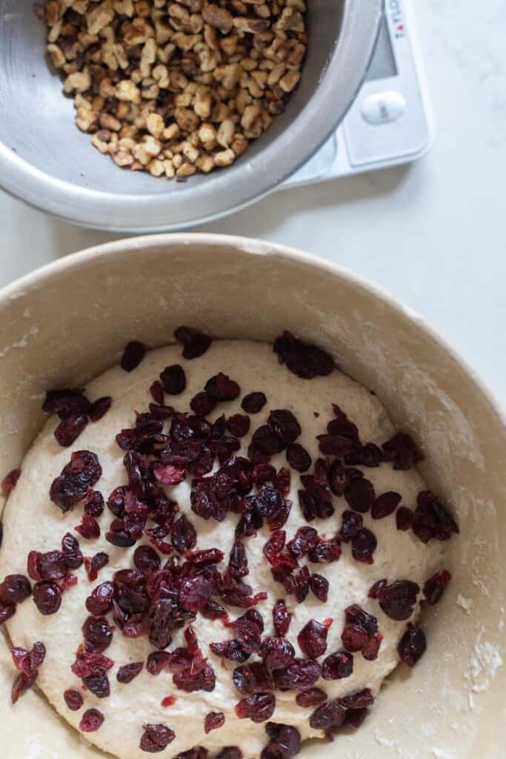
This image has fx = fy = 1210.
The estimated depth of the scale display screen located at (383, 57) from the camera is 73.3 cm.
